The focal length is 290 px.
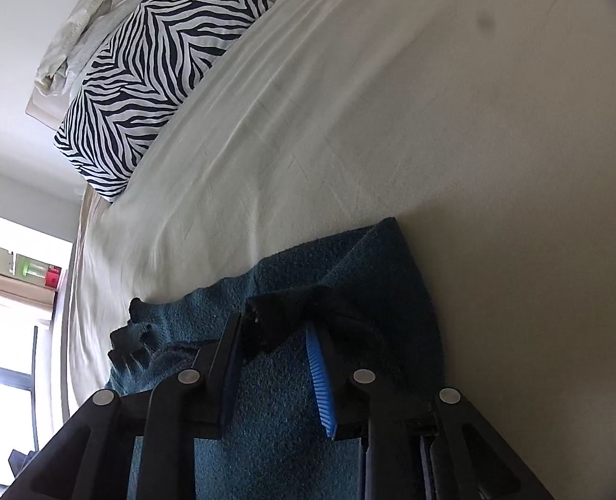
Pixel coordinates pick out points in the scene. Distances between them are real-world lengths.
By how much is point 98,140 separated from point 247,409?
0.670 m

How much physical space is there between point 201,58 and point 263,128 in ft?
1.174

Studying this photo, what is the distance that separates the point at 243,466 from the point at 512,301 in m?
0.164

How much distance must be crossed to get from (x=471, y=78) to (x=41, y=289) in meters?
3.040

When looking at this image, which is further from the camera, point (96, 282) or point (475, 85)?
point (96, 282)

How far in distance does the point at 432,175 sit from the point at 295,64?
17.6 centimetres

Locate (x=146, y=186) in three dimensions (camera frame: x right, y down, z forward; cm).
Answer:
(-25.4, -10.2, 39.6)

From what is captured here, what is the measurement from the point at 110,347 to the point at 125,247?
0.504ft

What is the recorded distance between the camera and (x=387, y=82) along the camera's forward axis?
0.152 metres

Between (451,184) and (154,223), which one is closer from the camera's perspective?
(451,184)

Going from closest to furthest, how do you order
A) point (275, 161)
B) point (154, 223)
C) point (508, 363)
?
point (508, 363), point (275, 161), point (154, 223)

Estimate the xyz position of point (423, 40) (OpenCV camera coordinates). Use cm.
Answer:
(8.1, -13.6, 13.9)

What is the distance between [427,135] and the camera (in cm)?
12.9

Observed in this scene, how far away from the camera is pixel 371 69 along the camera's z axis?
16.2cm

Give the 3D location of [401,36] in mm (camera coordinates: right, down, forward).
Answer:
(70, -147, 152)

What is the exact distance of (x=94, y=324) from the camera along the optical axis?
1.292ft

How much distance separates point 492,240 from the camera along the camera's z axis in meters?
0.099

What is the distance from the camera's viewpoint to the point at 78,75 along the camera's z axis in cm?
50.6

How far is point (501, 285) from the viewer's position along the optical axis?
0.304 feet

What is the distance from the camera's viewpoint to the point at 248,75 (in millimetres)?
280

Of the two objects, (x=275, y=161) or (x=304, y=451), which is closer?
(x=304, y=451)

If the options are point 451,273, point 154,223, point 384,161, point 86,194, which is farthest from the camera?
point 86,194

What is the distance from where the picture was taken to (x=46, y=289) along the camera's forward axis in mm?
1808
